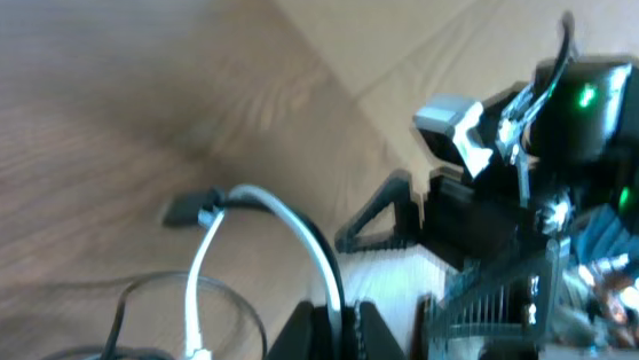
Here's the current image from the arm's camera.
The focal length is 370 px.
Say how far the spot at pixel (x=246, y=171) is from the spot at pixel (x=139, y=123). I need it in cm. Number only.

14

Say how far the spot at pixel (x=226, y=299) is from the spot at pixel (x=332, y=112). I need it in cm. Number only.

49

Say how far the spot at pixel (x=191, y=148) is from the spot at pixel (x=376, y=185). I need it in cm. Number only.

40

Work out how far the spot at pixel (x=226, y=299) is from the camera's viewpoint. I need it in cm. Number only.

36

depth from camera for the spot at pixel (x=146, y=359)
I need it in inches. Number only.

11

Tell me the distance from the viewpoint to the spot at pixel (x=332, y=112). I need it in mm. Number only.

765

